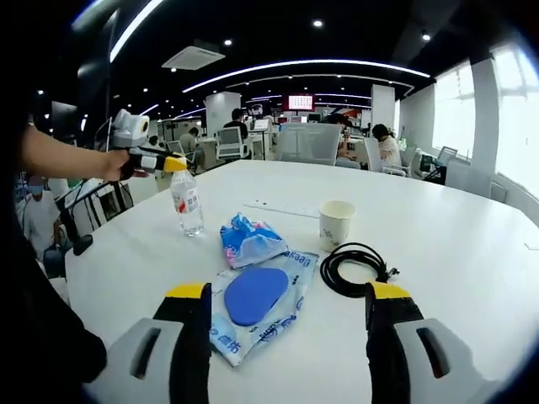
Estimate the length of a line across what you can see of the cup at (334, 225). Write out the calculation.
Actual size ≈ 5.6 cm
Opposite edges: (319, 224), (349, 227)
Apparent size = √((349 - 319)² + (227 - 224)²) = 30 px
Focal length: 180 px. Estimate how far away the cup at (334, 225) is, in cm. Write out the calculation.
Depth = focal length × actual size / apparent size = 180 × 5.6 / 30 = 33.6 cm
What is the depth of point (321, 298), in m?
0.240
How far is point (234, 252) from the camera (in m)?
0.285
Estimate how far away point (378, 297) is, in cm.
8.1
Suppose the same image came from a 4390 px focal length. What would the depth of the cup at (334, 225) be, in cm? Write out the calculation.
Depth = focal length × actual size / apparent size = 4390 × 5.6 / 30 = 819.5 cm
